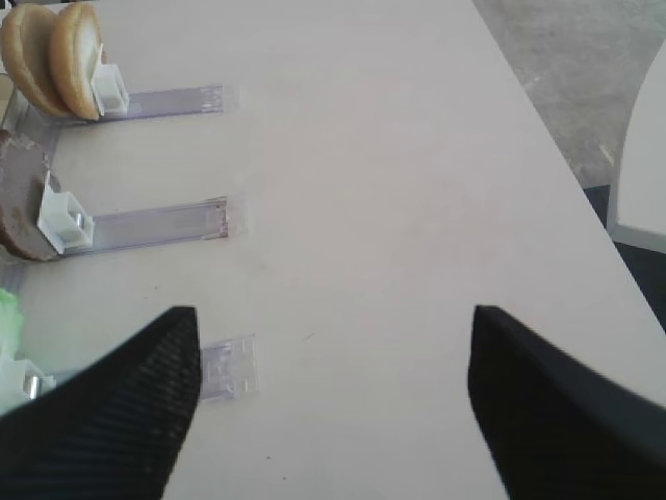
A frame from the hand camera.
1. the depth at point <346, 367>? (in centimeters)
Roughly 32.6 cm from the viewpoint.
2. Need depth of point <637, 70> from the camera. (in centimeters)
I'd estimate 174.3 cm.
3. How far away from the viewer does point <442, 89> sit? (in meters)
Roughly 0.493 m from the viewpoint.
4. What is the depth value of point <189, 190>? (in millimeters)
Maybe 418 mm.
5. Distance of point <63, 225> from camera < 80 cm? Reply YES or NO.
YES
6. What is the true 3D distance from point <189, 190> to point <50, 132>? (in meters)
It's about 0.153 m.
